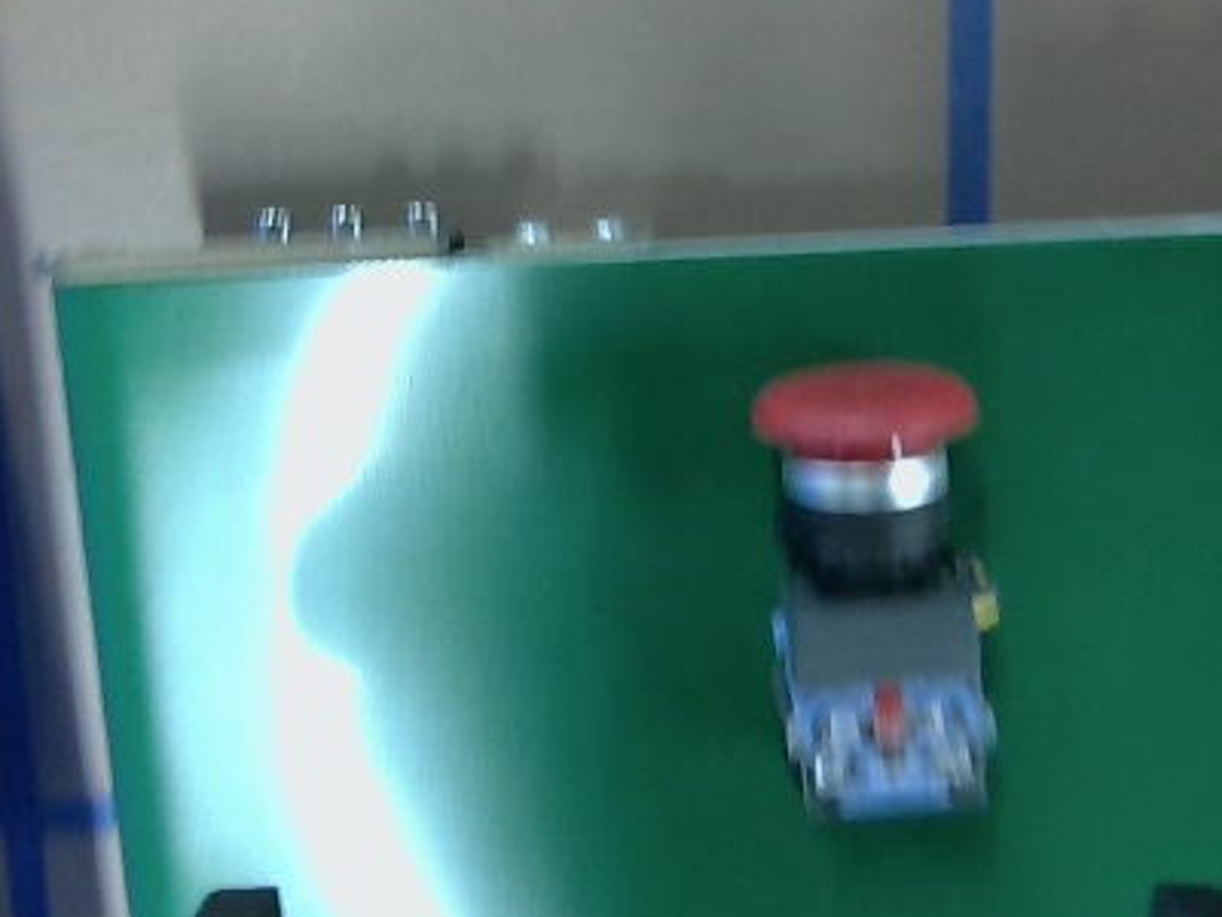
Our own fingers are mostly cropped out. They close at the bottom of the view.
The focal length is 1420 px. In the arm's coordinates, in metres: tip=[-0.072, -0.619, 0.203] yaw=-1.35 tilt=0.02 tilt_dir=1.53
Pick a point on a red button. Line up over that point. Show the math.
Red button: pixel (878, 408)
Going straight down, the gripper lands at: (696, 627)
Error right in the picture ~ 0.034 m
Error up in the picture ~ 0.046 m
Picture right, in the arm's axes = (cos(yaw), sin(yaw)) = (cos(-1.35), sin(-1.35)) = (0.219, -0.976)
Picture up, in the arm's axes = (-sin(yaw), cos(yaw)) = (0.976, 0.219)
Move = error right * picture right + error up * picture up = 0.034 * (0.219, -0.976) + 0.046 * (0.976, 0.219) = (0.052, -0.023) m
New position = tip + move = (-0.072, -0.619) + (0.052, -0.023) = (-0.020, -0.642) m
Distance to move = sqrt(0.052**2 + (-0.023)**2) = 0.057 m
Already lined up (within 0.02 m)? 0.057 >= 0.02, so no
